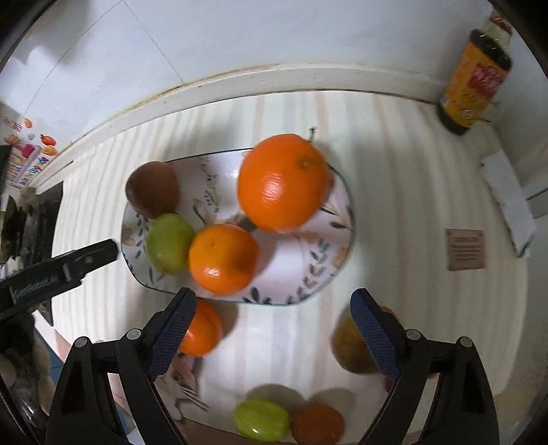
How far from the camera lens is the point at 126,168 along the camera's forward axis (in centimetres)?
28.7

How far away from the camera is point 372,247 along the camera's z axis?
19.7 centimetres

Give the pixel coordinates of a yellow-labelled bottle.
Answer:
(473, 82)

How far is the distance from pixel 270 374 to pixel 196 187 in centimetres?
22.8

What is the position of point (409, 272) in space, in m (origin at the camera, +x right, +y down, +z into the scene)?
(0.141, 0.042, 0.184)

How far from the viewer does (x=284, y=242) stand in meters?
0.207

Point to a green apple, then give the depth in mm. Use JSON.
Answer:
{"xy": [170, 243], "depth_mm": 177}

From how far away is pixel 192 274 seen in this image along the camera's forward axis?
6.71 inches

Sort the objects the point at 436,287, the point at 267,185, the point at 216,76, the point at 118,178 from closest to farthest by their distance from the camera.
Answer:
the point at 267,185 → the point at 436,287 → the point at 216,76 → the point at 118,178

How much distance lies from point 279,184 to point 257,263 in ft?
0.226

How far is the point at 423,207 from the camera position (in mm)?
193

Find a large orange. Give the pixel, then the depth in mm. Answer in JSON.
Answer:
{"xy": [283, 181], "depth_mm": 147}

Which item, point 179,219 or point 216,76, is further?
point 216,76

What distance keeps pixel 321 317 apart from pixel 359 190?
0.452 ft

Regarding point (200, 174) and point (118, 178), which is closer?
point (200, 174)

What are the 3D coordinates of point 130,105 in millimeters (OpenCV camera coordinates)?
(-254, -227, 262)

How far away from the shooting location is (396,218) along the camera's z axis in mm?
198

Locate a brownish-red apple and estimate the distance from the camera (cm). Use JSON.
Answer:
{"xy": [152, 188], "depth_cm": 19.1}

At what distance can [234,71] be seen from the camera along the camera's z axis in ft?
0.753

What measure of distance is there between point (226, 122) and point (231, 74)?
7.4 cm

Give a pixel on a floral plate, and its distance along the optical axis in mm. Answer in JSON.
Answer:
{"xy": [329, 250], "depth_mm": 189}

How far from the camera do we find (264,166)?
15.0 cm
